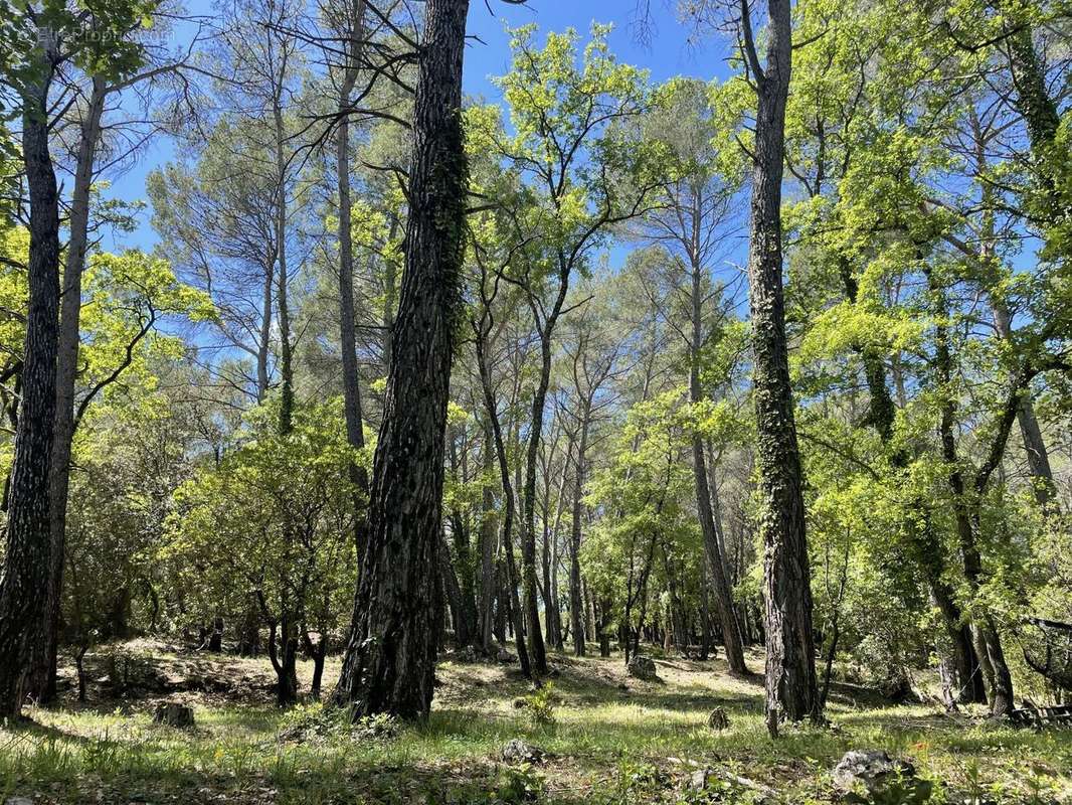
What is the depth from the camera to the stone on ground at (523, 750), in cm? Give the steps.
Edges: (501, 751), (545, 753)
Real span parallel to the image plane ≈ 25.2 cm
Apparent span = sqrt((545 - 501)^2 + (753 - 751)^2) = 44 px
Focal length ≈ 590 px
Distance from the camera = focal length * real span / apparent span = 590 * 25.2 / 44 = 337.9 cm
